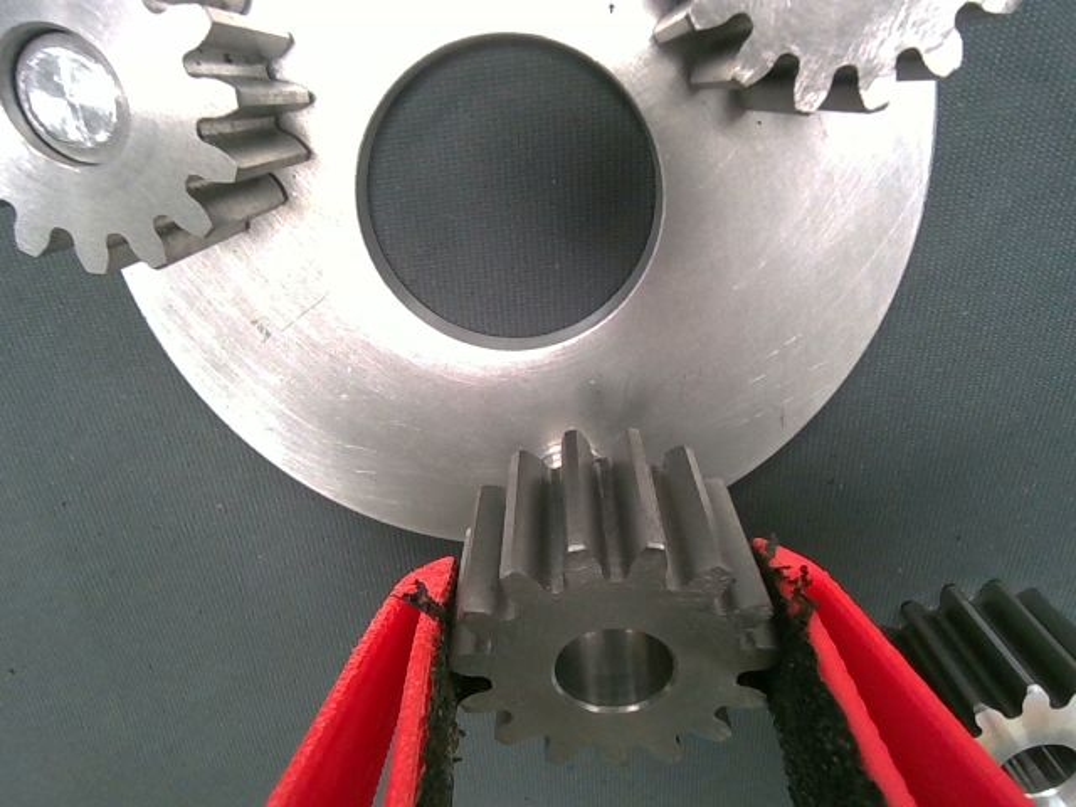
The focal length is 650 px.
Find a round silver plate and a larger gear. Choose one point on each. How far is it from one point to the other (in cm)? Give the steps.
Round silver plate: pixel (394, 411), depth ≈ 12.2 cm
Larger gear: pixel (614, 609), depth ≈ 7.6 cm
Difference in the image plane ≈ 4.3 cm
Depth difference = 12.2 - 7.6 = 4.6 cm
Straight-line distance = √(difference in the image plane² + depth difference²) = √(4.3² + 4.6²) = 6.3 cm
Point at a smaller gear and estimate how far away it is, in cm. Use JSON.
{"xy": [819, 41], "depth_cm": 7.1}
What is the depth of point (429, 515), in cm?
13.2
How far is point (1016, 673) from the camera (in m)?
0.129
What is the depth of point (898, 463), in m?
0.137
